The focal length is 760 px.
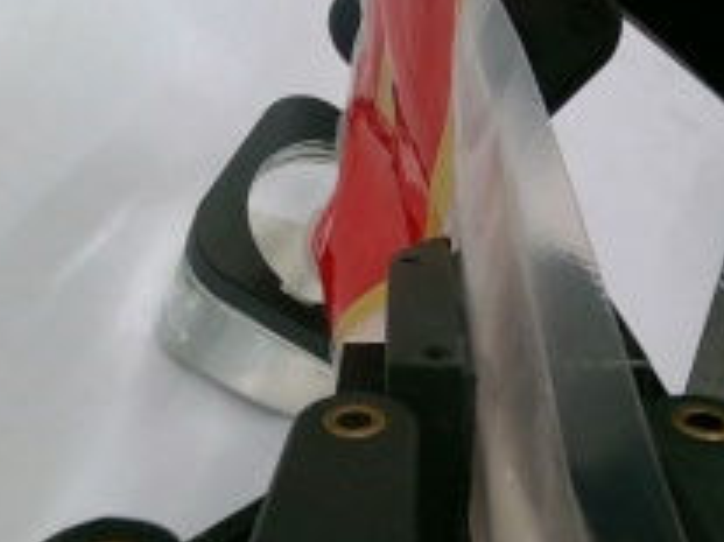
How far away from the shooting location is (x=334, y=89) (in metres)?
0.358

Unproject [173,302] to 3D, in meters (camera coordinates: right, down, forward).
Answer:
(-0.067, 0.012, 0.278)

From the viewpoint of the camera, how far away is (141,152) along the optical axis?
310 mm

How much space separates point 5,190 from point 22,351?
2.43 inches

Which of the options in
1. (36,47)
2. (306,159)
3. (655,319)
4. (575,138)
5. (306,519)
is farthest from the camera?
(575,138)

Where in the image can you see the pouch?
(487, 225)

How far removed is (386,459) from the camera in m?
0.071

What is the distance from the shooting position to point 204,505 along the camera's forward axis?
26.5 cm

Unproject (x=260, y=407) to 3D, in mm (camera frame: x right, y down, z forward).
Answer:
(-38, 51, 287)

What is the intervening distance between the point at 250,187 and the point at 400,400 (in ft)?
0.497

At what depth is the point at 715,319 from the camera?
1.355 m

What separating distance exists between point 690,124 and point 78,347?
1.196 feet

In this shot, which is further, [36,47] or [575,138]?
[575,138]

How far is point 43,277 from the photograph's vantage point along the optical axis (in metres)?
0.276

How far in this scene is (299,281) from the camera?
22.2cm

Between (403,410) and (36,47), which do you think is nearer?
(403,410)

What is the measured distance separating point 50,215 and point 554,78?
188 mm

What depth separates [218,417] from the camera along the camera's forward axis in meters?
0.279
